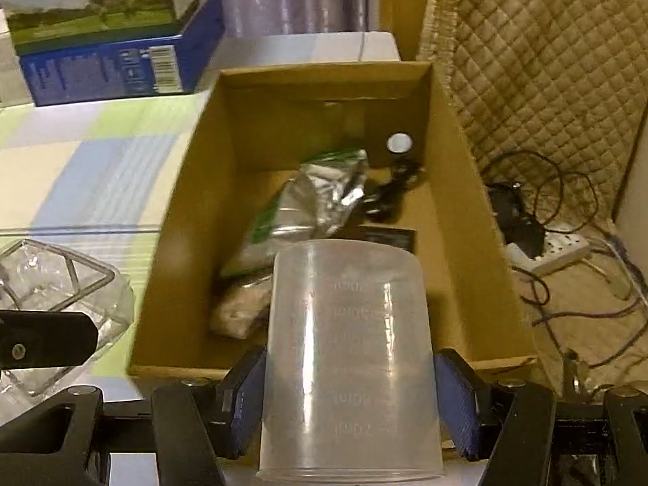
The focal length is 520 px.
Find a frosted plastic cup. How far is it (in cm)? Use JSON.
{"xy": [351, 399], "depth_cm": 12.2}
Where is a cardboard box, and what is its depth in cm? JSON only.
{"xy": [270, 118], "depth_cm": 50.9}
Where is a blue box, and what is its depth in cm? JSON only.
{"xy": [143, 68], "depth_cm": 65.2}
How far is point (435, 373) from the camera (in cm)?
12.9
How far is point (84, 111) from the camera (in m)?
0.670
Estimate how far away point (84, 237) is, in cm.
49.7
